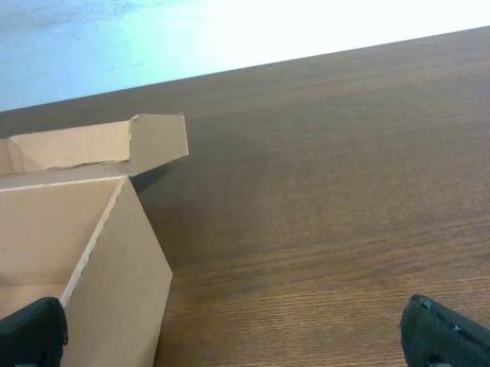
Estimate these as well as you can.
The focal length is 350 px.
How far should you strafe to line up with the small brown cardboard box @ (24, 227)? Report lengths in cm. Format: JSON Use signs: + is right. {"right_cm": -14.8}
